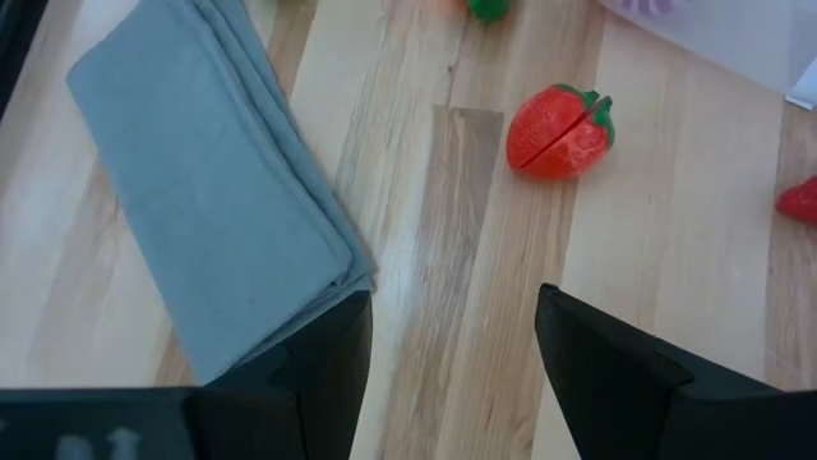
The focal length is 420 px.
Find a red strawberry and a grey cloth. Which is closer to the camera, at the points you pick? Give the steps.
Red strawberry: pixel (798, 198), depth ≈ 18.2 cm
Grey cloth: pixel (245, 235), depth ≈ 22.4 cm
Compare the depths: 18.2 < 22.4
Answer: red strawberry
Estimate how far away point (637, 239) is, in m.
0.20
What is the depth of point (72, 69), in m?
0.27
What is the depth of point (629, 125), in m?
0.21
